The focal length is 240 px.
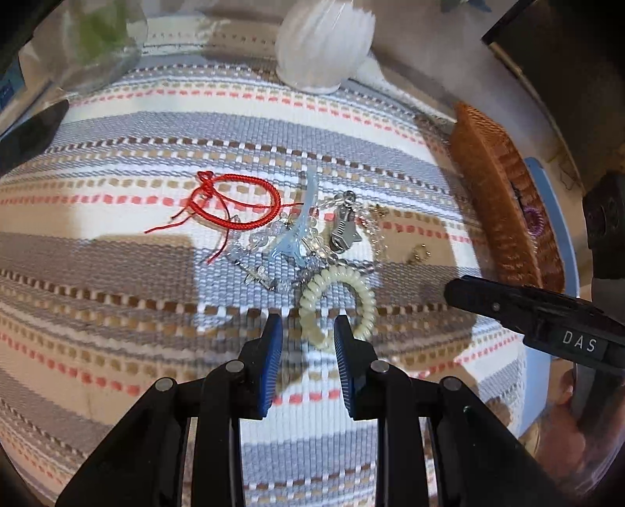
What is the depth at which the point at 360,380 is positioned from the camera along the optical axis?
0.074 m

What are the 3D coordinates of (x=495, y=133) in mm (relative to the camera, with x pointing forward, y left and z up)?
(265, -301, 205)

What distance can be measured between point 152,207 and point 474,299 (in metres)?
0.215

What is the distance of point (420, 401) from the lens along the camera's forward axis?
0.211 ft

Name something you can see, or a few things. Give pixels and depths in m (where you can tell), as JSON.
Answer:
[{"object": "wicker basket", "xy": [504, 210], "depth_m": 0.195}, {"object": "white ribbed vase", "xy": [324, 43]}, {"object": "red string bracelet", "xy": [238, 207]}, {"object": "cream coil hair tie", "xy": [336, 300]}, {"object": "pale blue clip", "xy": [296, 230], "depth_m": 0.156}, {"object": "silver clip", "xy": [343, 230], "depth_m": 0.169}]

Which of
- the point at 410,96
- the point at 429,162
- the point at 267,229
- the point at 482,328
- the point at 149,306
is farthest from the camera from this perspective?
the point at 410,96

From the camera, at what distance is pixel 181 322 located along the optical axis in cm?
12.1

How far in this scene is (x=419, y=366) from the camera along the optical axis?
0.162 meters

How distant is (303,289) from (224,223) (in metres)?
0.063

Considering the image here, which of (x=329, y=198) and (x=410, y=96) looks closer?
(x=329, y=198)

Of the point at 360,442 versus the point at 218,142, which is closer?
the point at 360,442

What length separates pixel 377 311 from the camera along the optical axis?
0.532 ft

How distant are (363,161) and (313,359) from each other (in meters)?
0.169

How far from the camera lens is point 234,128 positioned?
16.9cm

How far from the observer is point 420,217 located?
204 mm

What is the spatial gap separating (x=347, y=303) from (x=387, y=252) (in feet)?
0.180

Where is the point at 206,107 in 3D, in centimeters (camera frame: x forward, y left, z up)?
(16.6, 9.3, 13.5)

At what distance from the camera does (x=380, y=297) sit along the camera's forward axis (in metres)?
0.167
